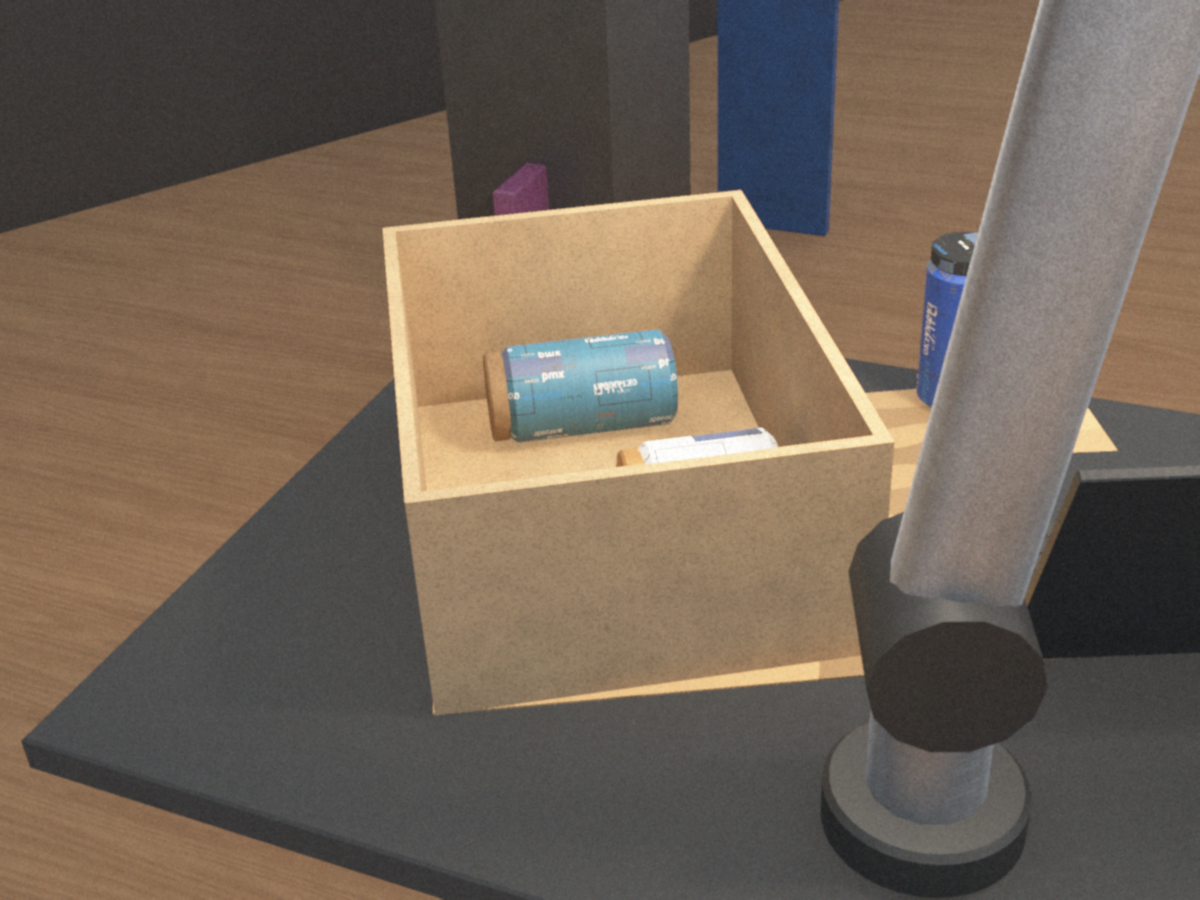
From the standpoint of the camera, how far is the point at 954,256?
1169 millimetres

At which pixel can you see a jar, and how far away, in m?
(581,386), 1.185 m

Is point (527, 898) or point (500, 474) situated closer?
point (527, 898)

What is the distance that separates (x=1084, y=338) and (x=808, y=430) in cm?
42.0

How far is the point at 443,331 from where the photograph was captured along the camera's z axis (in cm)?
125.1

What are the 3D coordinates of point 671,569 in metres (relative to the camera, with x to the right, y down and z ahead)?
(0.045, 0.075, 0.928)

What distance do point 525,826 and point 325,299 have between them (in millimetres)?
2469

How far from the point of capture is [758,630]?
38.07 inches

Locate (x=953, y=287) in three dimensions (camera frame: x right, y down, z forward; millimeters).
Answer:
(283, -130, 1176)

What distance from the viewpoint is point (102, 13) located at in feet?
11.54

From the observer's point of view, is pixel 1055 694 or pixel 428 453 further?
pixel 428 453

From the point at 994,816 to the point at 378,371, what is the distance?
2.25 meters

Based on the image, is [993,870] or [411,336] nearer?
[993,870]

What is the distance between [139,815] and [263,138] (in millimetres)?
2354

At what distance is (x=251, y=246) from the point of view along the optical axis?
3.47m

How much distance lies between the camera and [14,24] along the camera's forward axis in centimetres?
341.2

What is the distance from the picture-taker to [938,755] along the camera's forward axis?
0.79 m

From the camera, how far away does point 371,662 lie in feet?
3.32
